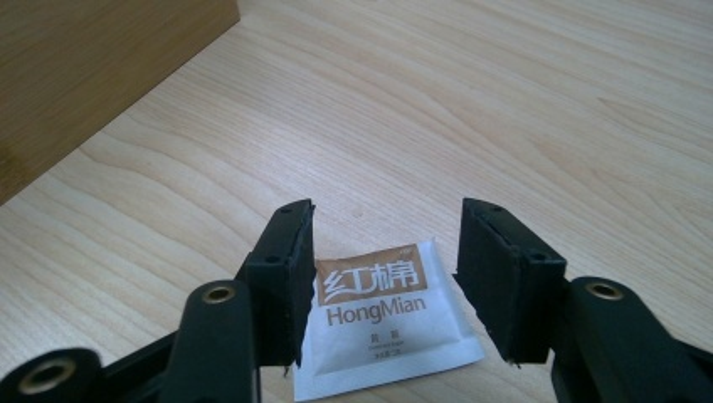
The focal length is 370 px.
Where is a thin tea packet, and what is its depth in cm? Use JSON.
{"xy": [389, 331], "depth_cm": 13.3}
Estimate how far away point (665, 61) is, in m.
0.228
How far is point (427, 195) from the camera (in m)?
0.168
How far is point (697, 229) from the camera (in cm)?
16.7
